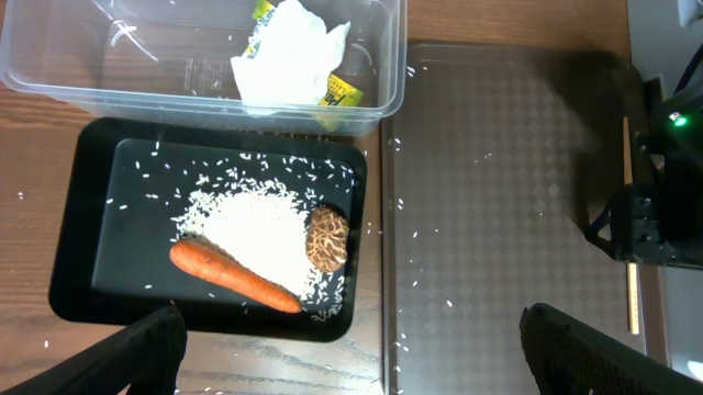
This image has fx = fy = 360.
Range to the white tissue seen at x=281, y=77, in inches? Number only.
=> 13.5
